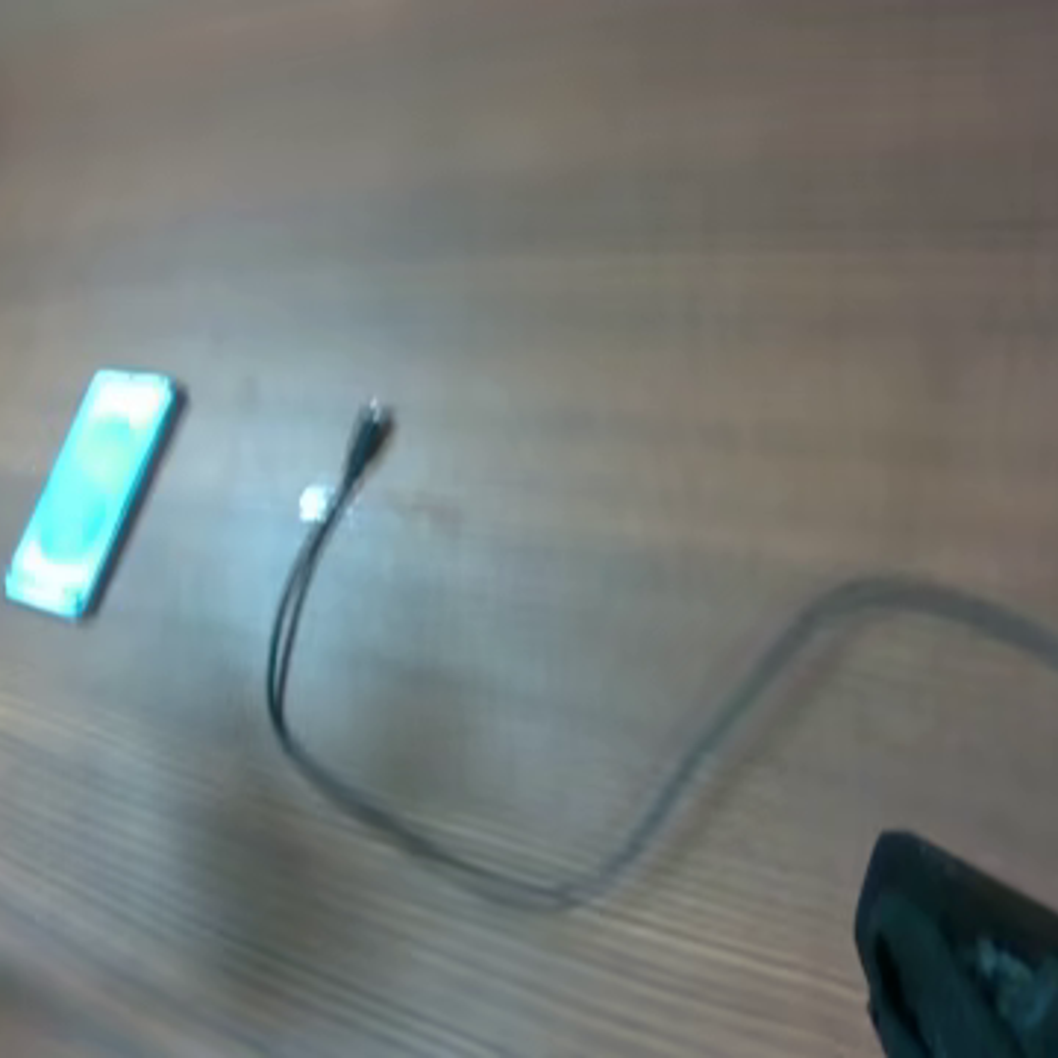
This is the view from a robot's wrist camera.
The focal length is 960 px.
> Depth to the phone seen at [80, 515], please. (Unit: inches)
Close to 21.4 in.
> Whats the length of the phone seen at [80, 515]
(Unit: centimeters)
Maybe 14.9 cm.
